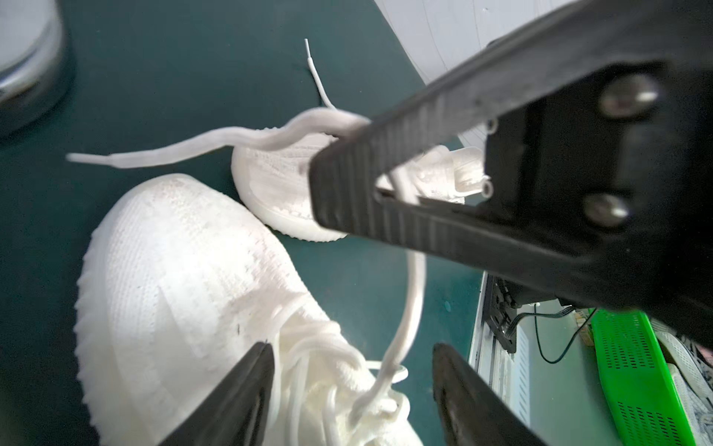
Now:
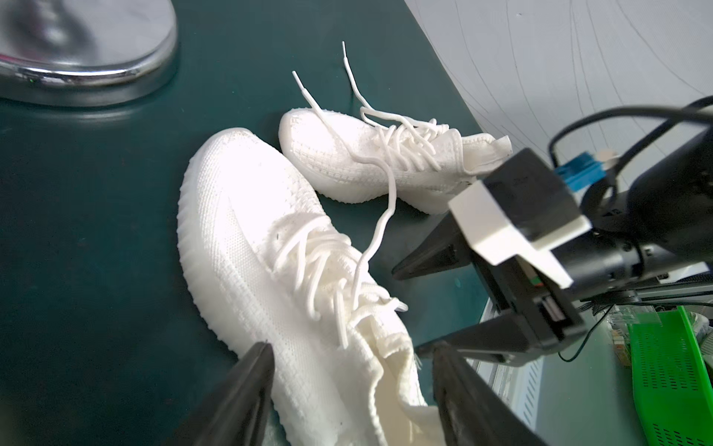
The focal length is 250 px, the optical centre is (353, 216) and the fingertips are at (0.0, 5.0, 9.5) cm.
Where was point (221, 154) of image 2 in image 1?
[143, 221]
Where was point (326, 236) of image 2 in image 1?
[310, 327]
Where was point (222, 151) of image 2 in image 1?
[145, 215]
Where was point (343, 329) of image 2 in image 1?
out of view
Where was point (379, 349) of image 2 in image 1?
out of view
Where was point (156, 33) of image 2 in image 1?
[25, 34]
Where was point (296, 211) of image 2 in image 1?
[263, 285]
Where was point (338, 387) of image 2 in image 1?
out of view
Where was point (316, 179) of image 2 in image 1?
[285, 222]
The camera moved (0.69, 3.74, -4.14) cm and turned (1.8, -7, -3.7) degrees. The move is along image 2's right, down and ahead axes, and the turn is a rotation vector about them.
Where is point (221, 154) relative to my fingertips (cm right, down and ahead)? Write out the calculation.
In image 1: (143, 221)
Lens distortion: small
With the camera's turn undone = (143, 221) rotated by (-1.8, 7, 3.7) degrees = (190, 217)
Parallax in y = 217 - 154 = 63 px
Pixels from centre = 217 - 216 = 1 px
Depth = (focal length · move down - pixels from centre · move ahead) / parallax = (250 · 3.74 - 1 · (-4.14)) / 63 = (935 - (-4.14)) / 63 = 939.14 / 63 = 14.9 cm
Right of the camera ≈ -7.9 cm
Down from the camera ≈ -3.4 cm
Offset = (right, down, depth) - fingertips = (-7.9, -3.4, 14.9) - (0.0, 5.0, 9.5) = (-7.9, -8.4, 5.4) cm
Between the fingers? no
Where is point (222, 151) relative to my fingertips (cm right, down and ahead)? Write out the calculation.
In image 1: (145, 215)
Lens distortion: small
With the camera's turn undone = (145, 215) rotated by (-1.8, 7, 3.7) degrees = (192, 211)
Parallax in y = 211 - 151 = 60 px
Pixels from centre = 211 - 216 = -5 px
Depth = (focal length · move down - pixels from centre · move ahead) / parallax = (250 · 3.74 - (-5) · (-4.14)) / 60 = (935 - 20.7) / 60 = 914.3 / 60 = 15.2 cm
Right of the camera ≈ -7.9 cm
Down from the camera ≈ -3.7 cm
Offset = (right, down, depth) - fingertips = (-7.9, -3.7, 15.2) - (0.0, 5.0, 9.5) = (-7.9, -8.7, 5.7) cm
Between the fingers? no
